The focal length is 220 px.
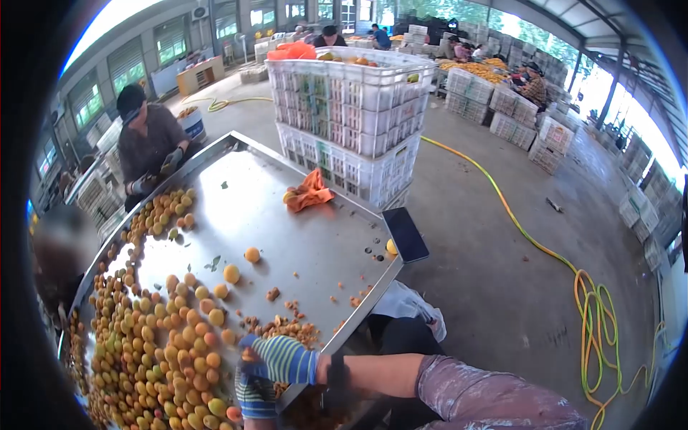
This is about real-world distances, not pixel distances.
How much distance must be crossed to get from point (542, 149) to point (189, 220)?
7.436ft

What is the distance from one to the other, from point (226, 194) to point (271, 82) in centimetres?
42.6

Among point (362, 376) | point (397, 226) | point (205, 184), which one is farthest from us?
point (205, 184)

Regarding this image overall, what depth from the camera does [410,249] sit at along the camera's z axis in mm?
523

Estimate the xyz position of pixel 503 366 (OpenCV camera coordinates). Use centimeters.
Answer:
(61.9, 63.7, 68.2)

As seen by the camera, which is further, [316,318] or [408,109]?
[408,109]

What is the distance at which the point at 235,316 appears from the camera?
0.440 meters

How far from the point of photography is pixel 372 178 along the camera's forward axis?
2.151ft

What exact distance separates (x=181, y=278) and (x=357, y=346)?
0.640 meters

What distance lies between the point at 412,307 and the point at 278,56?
3.287 ft

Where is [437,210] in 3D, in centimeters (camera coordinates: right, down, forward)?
(40.1, -7.5, 118.2)

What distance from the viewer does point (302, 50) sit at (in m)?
0.563

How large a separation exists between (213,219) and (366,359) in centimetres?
63.0

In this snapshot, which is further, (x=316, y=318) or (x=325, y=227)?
(x=325, y=227)

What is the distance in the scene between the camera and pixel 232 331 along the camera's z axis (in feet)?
1.337

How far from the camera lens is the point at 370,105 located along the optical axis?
0.478m

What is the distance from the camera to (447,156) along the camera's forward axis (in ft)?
4.874

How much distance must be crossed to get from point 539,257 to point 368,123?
1.075m

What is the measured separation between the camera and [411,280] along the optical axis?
0.963 m

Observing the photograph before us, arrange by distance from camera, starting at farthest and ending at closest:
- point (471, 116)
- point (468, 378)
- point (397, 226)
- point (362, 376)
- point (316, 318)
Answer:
point (471, 116), point (397, 226), point (316, 318), point (362, 376), point (468, 378)

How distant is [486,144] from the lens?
5.265ft

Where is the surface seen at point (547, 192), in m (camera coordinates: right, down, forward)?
(1.340, -0.230, 1.200)
